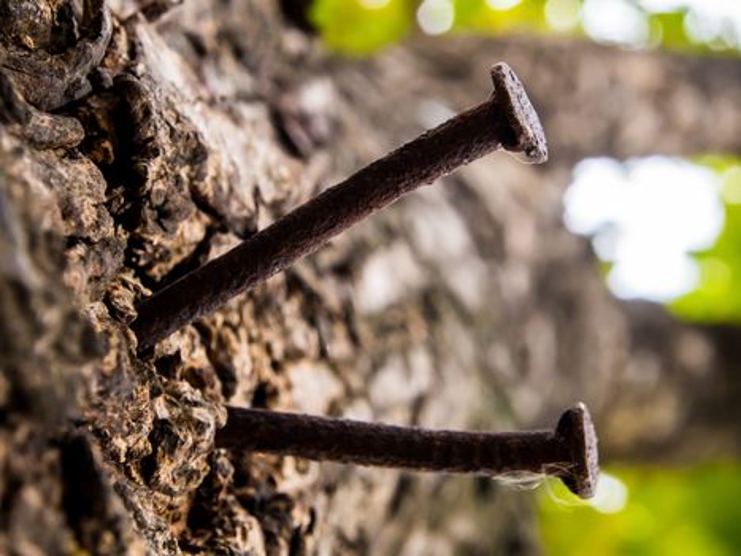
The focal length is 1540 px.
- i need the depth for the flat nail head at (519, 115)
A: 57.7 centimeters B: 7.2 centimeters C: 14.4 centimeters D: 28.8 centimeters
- C
